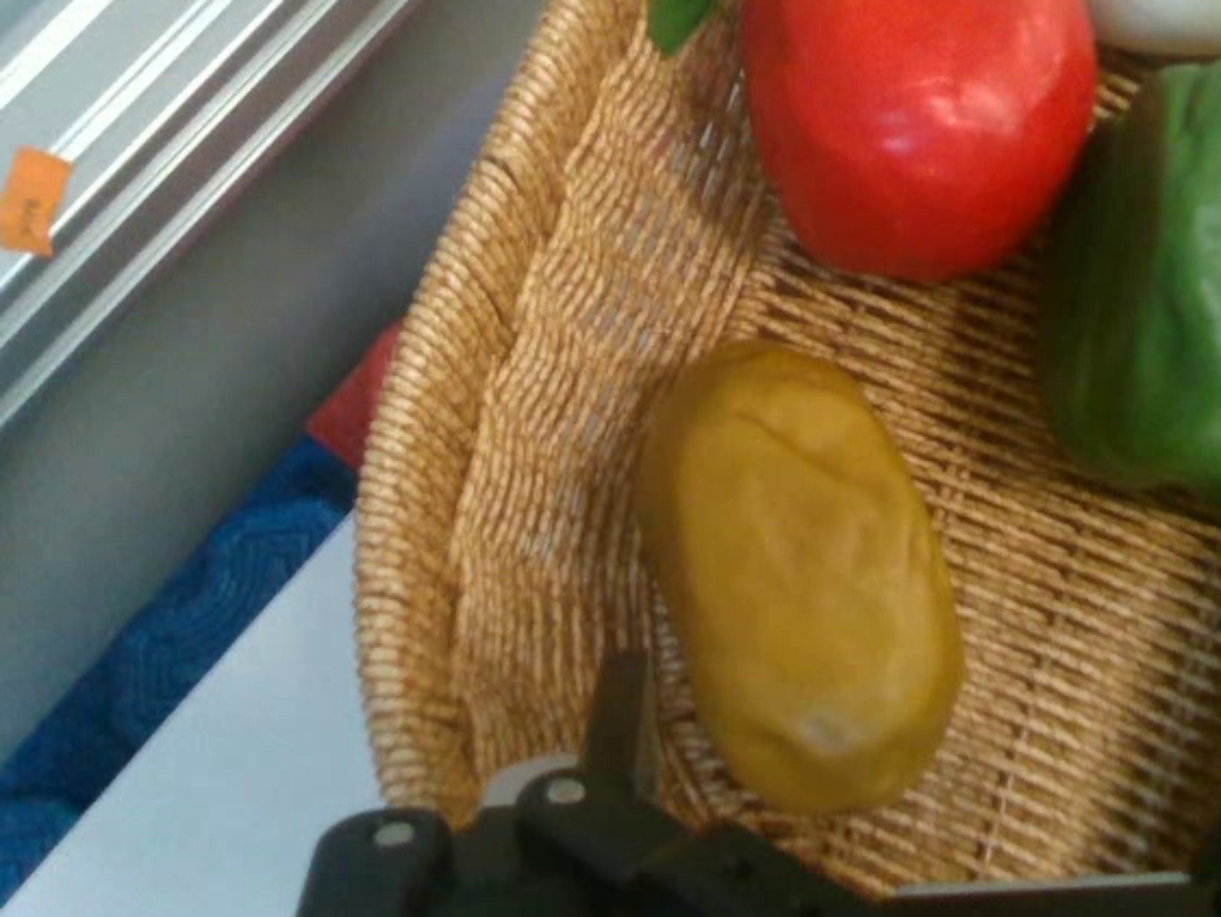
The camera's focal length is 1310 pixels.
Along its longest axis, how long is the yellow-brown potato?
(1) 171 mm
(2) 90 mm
(2) 90 mm
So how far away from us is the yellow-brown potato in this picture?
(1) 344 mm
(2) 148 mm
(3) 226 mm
(3) 226 mm
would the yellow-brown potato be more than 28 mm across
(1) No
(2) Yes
(2) Yes
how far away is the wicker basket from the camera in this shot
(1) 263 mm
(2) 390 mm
(1) 263 mm
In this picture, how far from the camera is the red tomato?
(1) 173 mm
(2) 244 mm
(2) 244 mm
